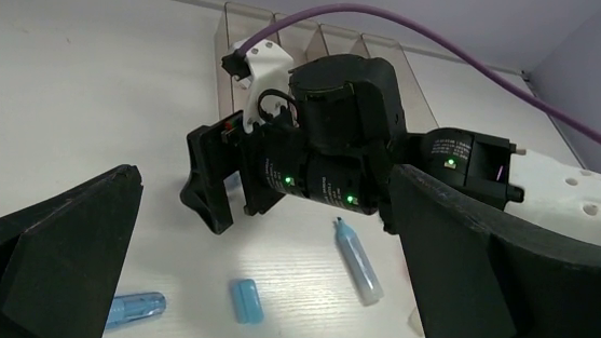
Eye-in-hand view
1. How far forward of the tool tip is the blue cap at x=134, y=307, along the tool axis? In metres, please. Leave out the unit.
0.030
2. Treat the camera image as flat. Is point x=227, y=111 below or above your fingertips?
above
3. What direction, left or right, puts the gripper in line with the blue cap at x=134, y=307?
left
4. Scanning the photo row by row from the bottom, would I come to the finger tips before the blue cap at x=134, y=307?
no
